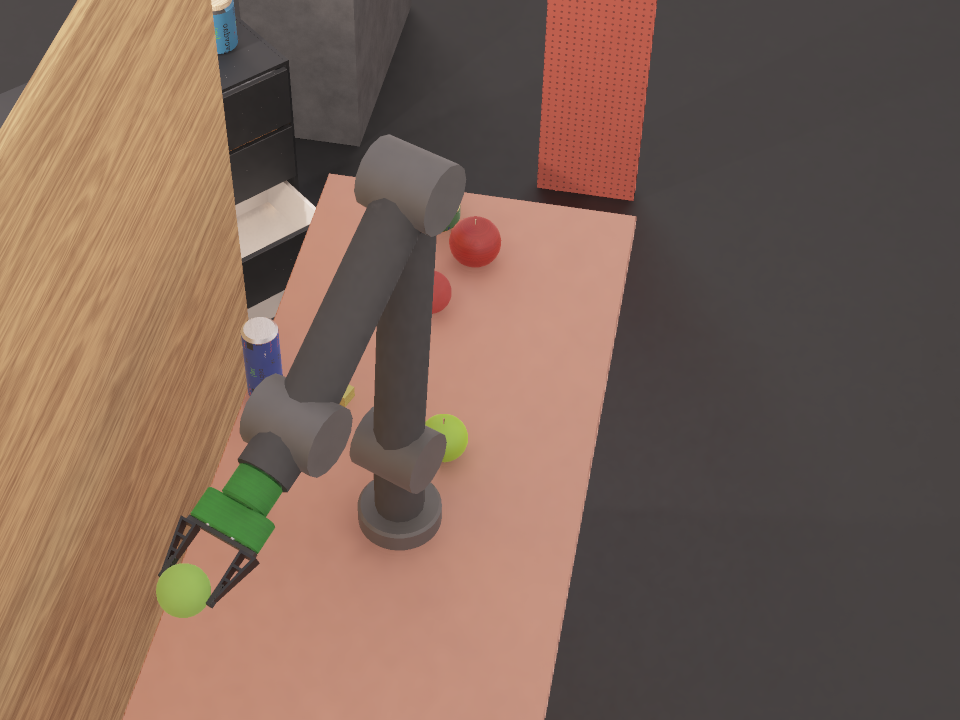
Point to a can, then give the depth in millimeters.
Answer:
(260, 350), 2376 millimeters

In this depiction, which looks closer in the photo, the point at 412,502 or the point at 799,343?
the point at 412,502

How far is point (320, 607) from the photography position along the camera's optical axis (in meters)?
2.222

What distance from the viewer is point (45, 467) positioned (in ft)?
7.230

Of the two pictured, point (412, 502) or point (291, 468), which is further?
point (412, 502)

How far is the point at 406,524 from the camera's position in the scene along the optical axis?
227.4 centimetres

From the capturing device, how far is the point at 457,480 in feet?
7.783

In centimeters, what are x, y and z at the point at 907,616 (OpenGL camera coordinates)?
(84.8, -50.9, -334.1)

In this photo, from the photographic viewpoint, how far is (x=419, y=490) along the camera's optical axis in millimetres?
2210

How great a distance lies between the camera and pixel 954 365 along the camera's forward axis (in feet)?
12.491

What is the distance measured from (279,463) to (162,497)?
3.063ft

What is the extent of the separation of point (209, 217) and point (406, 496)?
0.768 metres

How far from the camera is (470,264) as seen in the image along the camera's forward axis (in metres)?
2.634

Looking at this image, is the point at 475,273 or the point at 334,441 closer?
the point at 334,441

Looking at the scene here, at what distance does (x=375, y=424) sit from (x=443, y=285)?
17.54 inches

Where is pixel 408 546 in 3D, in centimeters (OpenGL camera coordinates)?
(-9.7, -25.2, -227.9)

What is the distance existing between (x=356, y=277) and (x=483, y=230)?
751mm

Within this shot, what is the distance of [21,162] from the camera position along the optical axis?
197.7cm
